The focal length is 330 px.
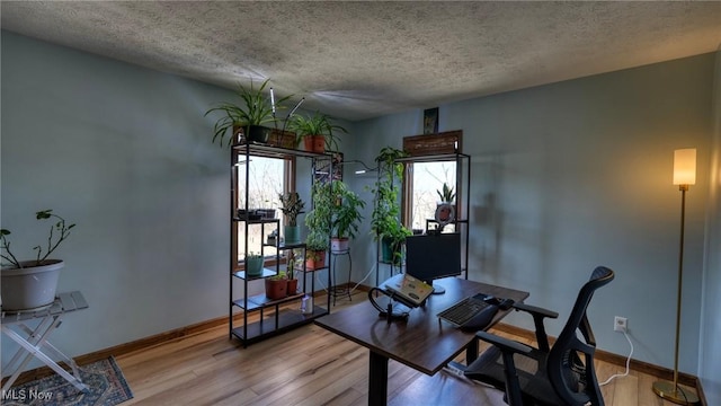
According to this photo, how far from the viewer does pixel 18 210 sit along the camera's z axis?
2271mm

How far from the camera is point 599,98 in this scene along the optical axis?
9.12ft

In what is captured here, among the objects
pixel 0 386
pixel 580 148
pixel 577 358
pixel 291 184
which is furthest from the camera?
pixel 291 184

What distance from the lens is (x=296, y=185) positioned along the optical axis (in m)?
3.97

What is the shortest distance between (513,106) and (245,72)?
8.47 feet

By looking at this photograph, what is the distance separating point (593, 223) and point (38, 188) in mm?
4359

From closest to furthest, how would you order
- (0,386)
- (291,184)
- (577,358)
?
(577,358)
(0,386)
(291,184)

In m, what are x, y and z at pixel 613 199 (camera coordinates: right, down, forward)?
(2.11, -0.03, 2.72)

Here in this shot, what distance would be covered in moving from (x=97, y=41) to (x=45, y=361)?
2174mm

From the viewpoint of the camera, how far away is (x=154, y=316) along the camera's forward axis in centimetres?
291

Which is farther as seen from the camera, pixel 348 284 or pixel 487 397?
pixel 348 284

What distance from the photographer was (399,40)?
7.38 ft

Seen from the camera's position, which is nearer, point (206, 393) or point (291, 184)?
point (206, 393)

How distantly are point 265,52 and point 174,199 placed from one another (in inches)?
62.1

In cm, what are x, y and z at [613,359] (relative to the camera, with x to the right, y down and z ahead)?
(210, 130, 271)

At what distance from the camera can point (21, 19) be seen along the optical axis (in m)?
2.06

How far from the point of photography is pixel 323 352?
2.84 meters

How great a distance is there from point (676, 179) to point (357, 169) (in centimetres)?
328

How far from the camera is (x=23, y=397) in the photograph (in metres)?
2.13

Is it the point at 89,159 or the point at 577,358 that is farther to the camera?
the point at 89,159

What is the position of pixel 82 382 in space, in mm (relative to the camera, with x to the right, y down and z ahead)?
(-1940, 1255, 2277)

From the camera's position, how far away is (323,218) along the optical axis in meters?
3.58

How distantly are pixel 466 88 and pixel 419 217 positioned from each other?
5.32 ft
